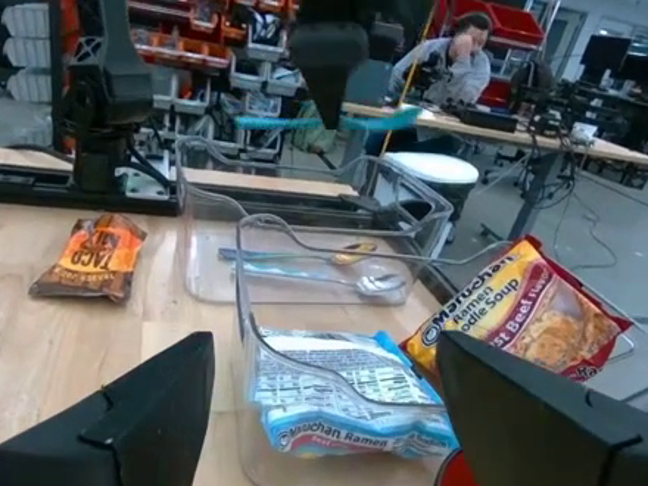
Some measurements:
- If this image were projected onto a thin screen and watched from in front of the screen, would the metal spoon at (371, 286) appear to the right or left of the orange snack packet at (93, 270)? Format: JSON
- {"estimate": "right"}
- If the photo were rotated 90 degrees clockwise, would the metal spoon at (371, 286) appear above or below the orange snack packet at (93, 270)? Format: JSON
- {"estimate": "below"}
